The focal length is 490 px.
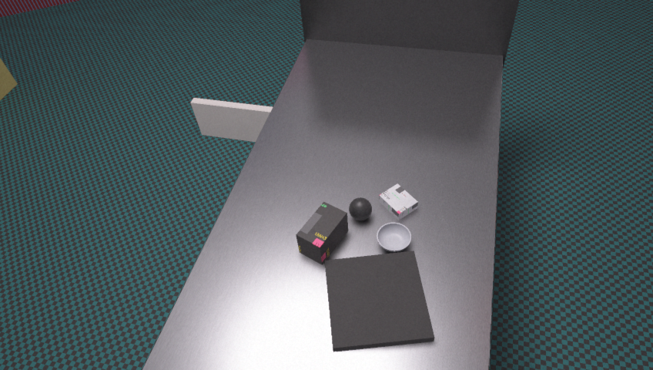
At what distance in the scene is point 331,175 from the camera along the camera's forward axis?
1.441 m

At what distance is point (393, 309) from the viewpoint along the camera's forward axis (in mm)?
1125

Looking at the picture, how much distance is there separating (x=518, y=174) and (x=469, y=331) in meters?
1.356

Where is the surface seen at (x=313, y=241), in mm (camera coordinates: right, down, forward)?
(-33, 138, 1193)

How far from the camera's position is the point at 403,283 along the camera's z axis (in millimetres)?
1168

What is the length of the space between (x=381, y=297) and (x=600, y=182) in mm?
1557

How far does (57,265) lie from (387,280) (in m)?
1.616

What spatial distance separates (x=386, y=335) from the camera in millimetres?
1085

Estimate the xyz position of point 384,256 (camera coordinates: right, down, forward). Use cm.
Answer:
(14.5, 17.7, 122.1)

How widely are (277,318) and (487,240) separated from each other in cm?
56.4

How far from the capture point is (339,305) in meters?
1.141

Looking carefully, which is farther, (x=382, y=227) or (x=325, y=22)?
(x=325, y=22)

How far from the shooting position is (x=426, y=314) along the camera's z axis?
1111mm

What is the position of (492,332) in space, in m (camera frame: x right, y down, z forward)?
(0.605, 0.537, 1.785)

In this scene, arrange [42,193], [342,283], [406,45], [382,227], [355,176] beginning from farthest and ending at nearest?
[42,193] → [406,45] → [355,176] → [382,227] → [342,283]

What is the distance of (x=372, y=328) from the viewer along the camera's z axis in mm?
1098

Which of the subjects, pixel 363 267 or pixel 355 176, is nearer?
pixel 363 267

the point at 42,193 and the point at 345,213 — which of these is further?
the point at 42,193

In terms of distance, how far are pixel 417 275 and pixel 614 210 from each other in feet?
4.510

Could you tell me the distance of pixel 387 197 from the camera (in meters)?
1.334

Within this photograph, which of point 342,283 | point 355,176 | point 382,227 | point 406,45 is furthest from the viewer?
point 406,45

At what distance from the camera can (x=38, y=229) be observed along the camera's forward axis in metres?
2.257

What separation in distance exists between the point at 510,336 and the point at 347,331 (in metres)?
0.940
